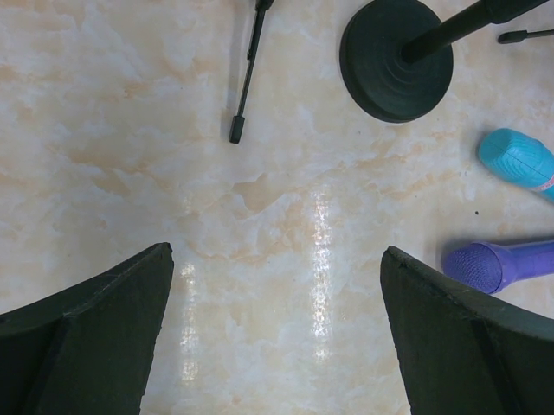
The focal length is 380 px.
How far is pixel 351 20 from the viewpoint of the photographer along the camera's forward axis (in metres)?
0.322

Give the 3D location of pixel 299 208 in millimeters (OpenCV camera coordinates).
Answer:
(19, 1, 321)

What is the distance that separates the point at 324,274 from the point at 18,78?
0.278m

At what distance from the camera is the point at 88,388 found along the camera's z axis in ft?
0.274

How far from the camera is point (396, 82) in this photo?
324mm

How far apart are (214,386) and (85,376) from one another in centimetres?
24.9

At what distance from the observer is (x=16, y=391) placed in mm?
61

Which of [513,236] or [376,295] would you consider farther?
[513,236]

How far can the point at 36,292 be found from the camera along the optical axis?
266 millimetres

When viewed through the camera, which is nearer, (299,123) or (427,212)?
(299,123)

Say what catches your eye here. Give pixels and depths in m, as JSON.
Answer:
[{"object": "purple mic", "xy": [536, 259], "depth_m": 0.354}, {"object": "tripod leg", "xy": [246, 78], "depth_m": 0.289}]

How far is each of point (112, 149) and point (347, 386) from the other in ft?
0.943

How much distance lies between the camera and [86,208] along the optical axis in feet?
0.898

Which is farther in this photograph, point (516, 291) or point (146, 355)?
point (516, 291)

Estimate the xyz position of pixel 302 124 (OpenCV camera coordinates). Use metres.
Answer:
(0.022, -0.070, 0.319)

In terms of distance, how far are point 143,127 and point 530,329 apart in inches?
10.75

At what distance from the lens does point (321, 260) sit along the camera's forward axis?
329 millimetres

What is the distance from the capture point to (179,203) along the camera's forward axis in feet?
0.960
